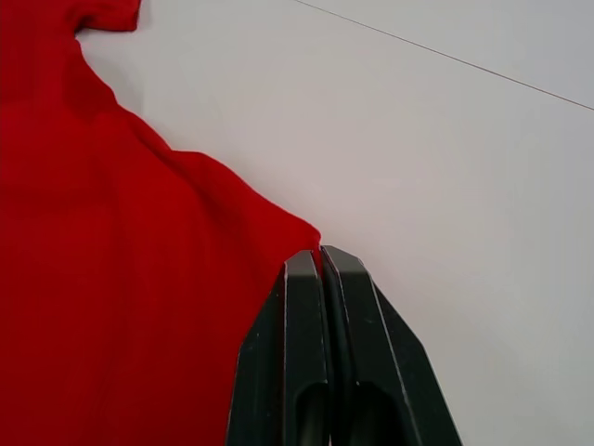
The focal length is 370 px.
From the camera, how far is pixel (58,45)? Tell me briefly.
Maybe 203mm.
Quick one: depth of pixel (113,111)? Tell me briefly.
180mm, roughly.
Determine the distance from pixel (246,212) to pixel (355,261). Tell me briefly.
It comes to 65mm.
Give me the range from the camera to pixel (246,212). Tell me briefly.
136mm.
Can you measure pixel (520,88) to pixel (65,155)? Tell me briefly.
224mm or so.
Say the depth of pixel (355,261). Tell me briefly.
Approximately 80mm.
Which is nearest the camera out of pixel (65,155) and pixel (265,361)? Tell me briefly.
Pixel (265,361) is closer to the camera.
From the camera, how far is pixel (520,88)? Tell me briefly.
Pixel (520,88) sits about 182mm away.
